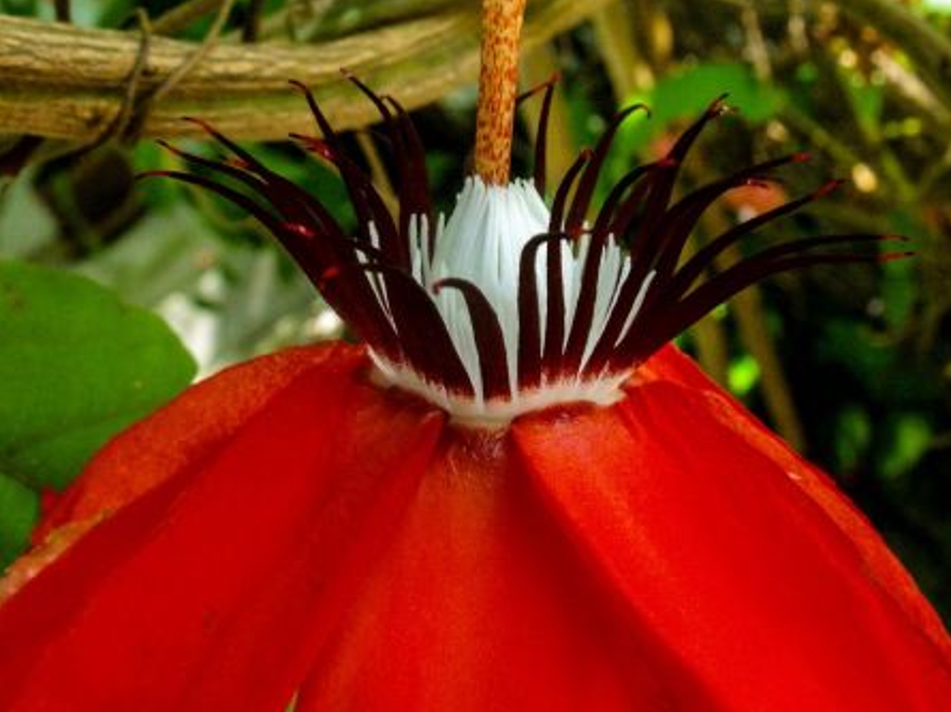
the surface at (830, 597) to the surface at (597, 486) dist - 1.3 cm.
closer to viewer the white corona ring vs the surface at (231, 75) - The white corona ring.
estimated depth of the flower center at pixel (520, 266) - 12.8 cm.
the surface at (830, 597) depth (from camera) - 11.8 cm.
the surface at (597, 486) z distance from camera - 12.1 cm.
